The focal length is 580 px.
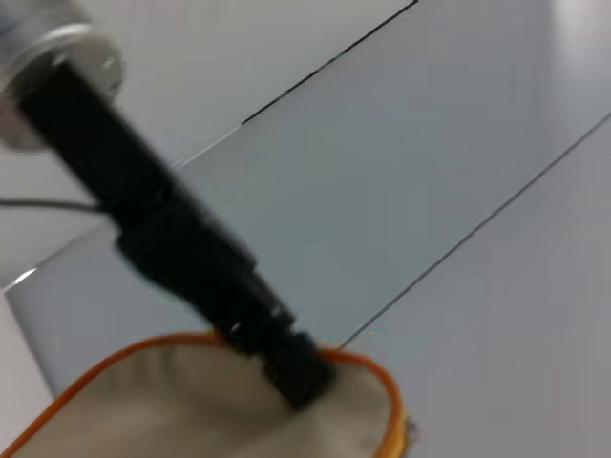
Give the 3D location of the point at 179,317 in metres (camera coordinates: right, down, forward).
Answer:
(-0.152, 0.100, 0.667)

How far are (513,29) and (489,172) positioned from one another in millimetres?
274

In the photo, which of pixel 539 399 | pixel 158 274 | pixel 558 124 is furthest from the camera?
pixel 558 124

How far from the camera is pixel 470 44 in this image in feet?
2.720

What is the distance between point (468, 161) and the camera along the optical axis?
0.692 meters

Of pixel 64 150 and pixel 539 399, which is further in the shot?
pixel 539 399

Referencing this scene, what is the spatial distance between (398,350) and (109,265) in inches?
15.83

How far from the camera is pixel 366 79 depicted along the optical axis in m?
0.853

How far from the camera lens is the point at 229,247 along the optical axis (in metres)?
0.171

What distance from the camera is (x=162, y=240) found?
0.531ft

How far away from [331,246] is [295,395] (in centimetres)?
49.2

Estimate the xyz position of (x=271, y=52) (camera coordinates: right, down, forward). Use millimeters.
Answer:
(-58, -257, 836)

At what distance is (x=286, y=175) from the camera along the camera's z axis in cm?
77.2

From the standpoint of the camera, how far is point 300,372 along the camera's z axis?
18.1 cm

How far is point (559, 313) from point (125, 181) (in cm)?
47.1

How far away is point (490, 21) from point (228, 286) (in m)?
0.798

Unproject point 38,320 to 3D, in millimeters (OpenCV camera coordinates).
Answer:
(-339, 112, 725)

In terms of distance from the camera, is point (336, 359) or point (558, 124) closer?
point (336, 359)

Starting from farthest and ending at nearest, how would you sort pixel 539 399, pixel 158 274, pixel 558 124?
pixel 558 124 > pixel 539 399 > pixel 158 274

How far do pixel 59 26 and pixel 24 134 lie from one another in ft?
0.129

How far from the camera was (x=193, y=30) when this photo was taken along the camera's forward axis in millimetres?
752

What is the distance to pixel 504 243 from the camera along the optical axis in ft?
1.985
